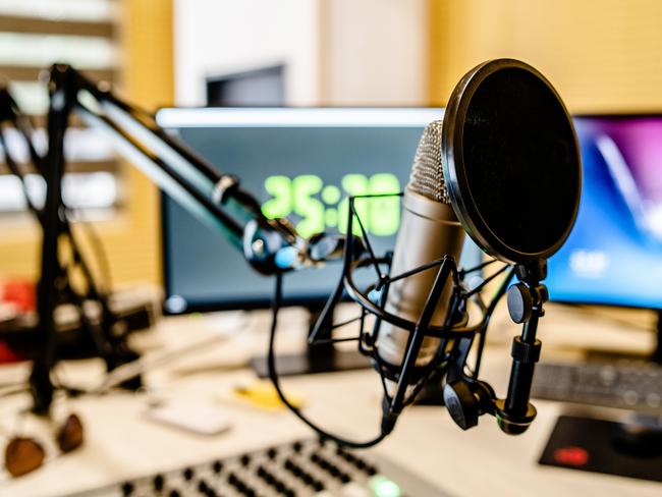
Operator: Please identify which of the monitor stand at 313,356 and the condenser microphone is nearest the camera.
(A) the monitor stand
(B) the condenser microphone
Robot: B
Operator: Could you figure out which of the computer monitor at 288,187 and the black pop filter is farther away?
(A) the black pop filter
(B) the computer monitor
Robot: B
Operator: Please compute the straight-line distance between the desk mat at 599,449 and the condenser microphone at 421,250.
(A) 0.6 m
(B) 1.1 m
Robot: A
